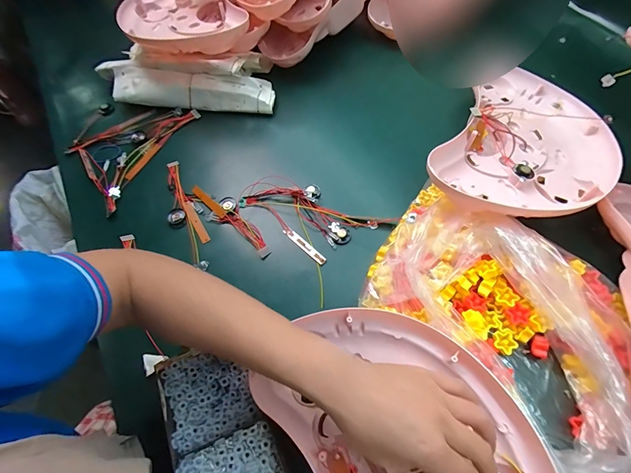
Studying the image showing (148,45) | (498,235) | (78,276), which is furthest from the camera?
(148,45)

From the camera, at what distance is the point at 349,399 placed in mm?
279

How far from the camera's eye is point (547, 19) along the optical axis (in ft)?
2.389

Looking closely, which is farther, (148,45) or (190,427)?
(148,45)

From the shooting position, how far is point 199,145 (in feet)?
1.971

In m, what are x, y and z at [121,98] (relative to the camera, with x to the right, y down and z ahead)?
(-0.367, -0.260, 0.648)

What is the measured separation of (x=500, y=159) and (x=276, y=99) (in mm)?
383

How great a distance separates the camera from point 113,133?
24.50 inches

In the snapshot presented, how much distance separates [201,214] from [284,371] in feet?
1.065

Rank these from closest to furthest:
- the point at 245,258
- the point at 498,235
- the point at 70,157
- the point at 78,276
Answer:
1. the point at 78,276
2. the point at 498,235
3. the point at 245,258
4. the point at 70,157

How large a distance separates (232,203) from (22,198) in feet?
1.533

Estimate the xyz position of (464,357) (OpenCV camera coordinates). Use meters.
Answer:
(0.154, 0.126, 0.361)

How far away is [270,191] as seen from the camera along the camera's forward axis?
53.9cm

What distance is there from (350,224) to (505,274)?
207 millimetres

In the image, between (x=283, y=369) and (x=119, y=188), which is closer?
(x=283, y=369)

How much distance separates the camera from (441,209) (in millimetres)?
446

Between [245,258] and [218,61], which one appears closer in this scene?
[245,258]

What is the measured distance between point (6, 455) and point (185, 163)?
0.474m

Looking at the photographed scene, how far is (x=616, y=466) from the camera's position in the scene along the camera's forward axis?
1.017ft

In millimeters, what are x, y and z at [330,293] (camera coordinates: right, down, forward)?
(20, 77, 464)

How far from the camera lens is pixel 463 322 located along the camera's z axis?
40.6cm

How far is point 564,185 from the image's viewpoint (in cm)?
47.4

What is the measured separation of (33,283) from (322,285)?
0.312 m
